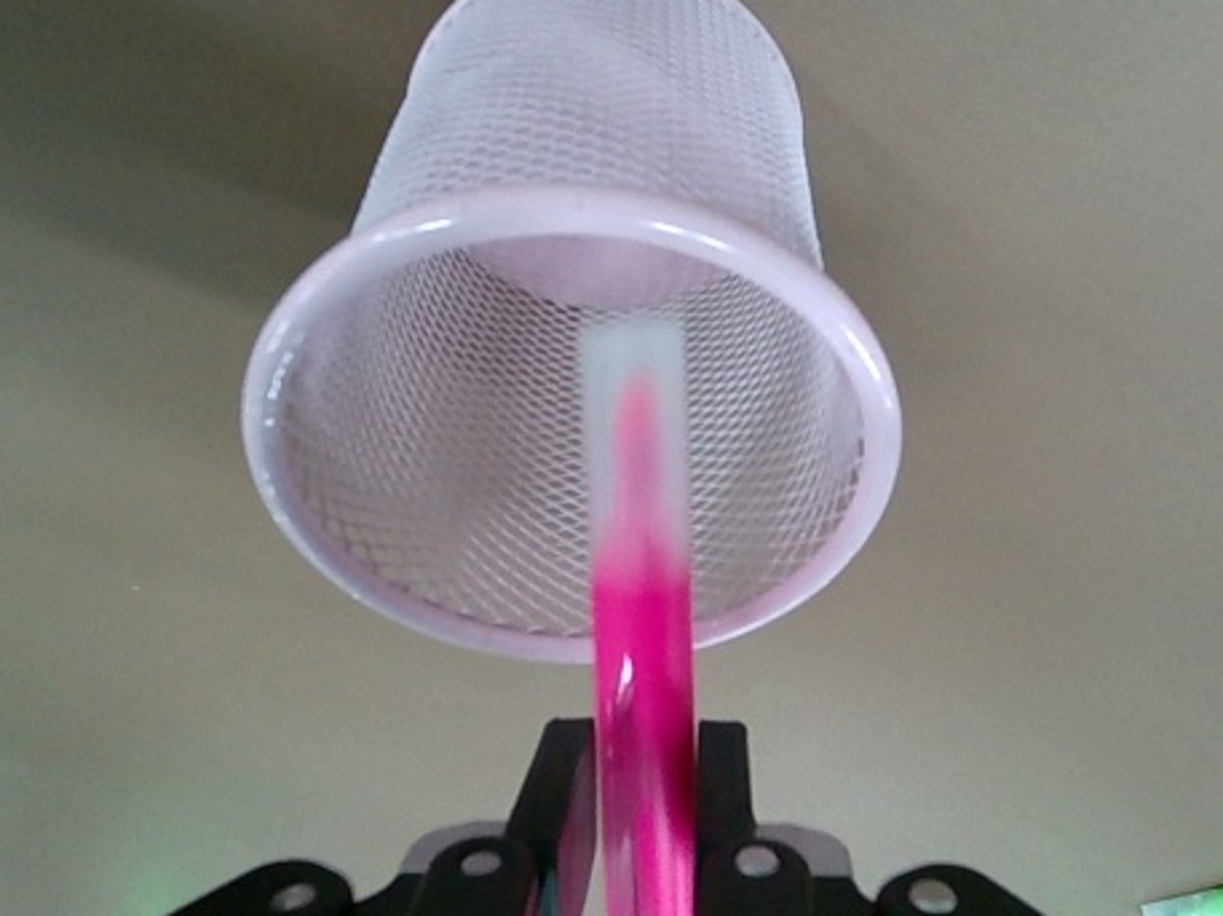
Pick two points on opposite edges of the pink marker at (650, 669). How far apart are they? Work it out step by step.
Actual size ≈ 1.4 cm
Edge pixels: (594, 671), (690, 668)
Apparent size = √((690 - 594)² + (671 - 668)²) = 96 px
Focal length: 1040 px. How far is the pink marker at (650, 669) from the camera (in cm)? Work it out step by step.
Depth = focal length · actual size / apparent size = 1040 · 1.4 / 96 = 15.2 cm
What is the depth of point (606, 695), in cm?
14.7
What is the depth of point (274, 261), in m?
0.232
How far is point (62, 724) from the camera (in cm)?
35.3
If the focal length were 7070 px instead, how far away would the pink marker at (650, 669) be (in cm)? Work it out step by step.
Depth = focal length · actual size / apparent size = 7070 · 1.4 / 96 = 103.1 cm
